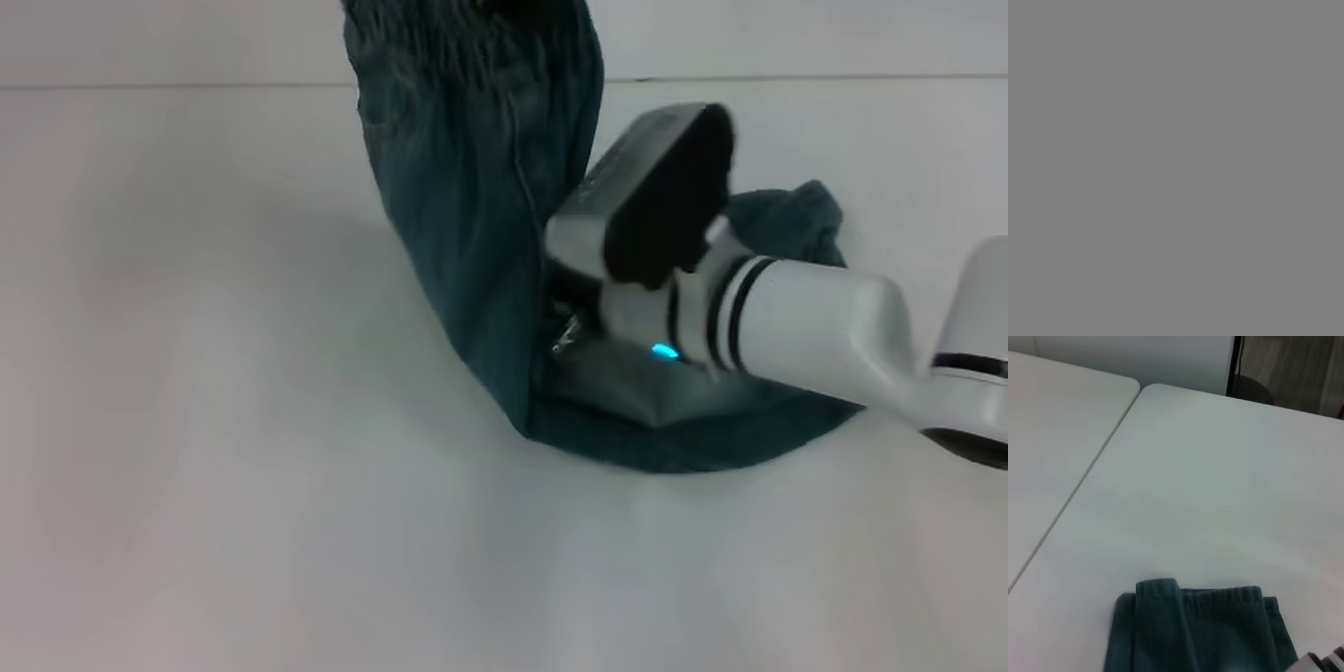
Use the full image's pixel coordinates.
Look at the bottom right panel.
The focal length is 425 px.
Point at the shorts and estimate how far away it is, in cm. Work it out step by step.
Pixel: (1201, 631)
Endpoints: (1111, 625), (1284, 625)
Span in pixels = 1284 - 1111 = 173 px
Real span ≈ 19.1 cm
Distance from the camera = focal length · real span / span in pixels = 425 · 19.1 / 173 = 46.9 cm
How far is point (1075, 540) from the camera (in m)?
0.571
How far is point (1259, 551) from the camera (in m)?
0.543
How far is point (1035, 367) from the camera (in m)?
0.829
